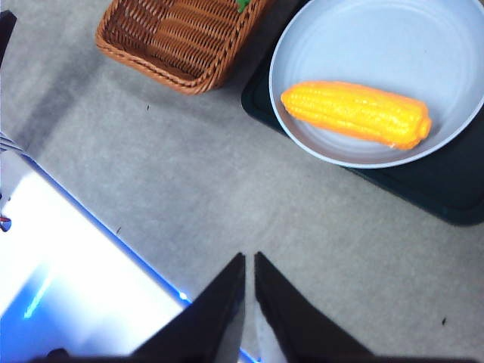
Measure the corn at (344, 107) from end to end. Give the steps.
Actual size ≈ 13.3 cm
Edge pixels: (284, 92), (429, 129)
Apparent size = √((429 − 284)² + (129 − 92)²) = 150 px
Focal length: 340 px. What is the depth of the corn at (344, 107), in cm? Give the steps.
Distance from the camera = focal length × actual size / apparent size = 340 × 13.3 / 150 = 30.1 cm
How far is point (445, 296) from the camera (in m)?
0.278
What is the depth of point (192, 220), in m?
0.378
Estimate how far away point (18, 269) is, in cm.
44.4
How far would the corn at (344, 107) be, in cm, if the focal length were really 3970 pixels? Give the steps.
Distance from the camera = focal length × actual size / apparent size = 3970 × 13.3 / 150 = 352.0 cm
